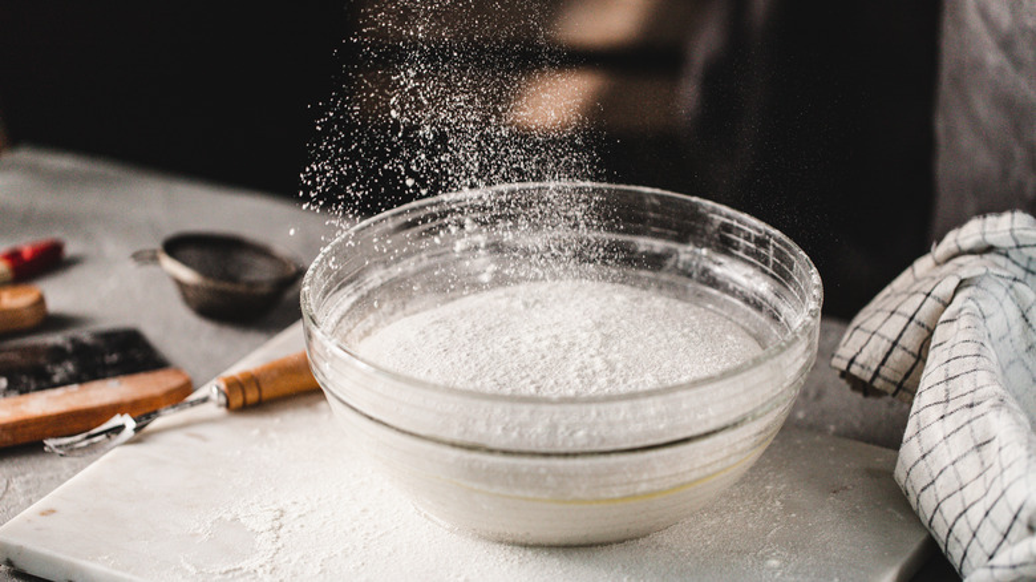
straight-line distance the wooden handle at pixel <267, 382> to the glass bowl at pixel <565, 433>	8.9 in.
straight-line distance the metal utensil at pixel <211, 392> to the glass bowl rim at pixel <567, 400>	9.9 in.
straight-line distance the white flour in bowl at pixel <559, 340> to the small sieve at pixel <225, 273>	13.6 in.
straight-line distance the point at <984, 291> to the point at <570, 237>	8.1 in.
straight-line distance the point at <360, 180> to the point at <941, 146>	13.5 in.
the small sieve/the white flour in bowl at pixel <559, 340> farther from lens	The small sieve.
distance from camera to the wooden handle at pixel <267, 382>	31.1 in.
